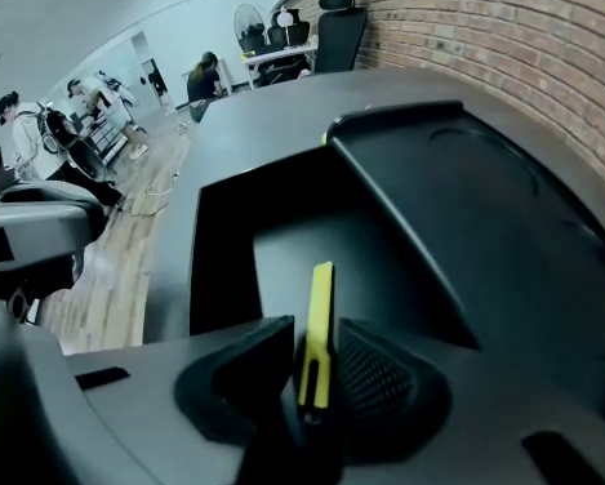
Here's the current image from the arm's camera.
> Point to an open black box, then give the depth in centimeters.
[210, 254], 12.9 centimeters
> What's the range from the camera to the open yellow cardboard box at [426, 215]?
I don't see the open yellow cardboard box anywhere in the frame.
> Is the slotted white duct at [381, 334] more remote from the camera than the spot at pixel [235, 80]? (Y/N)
I'd need a view that shows the slotted white duct, and this one doesn't.
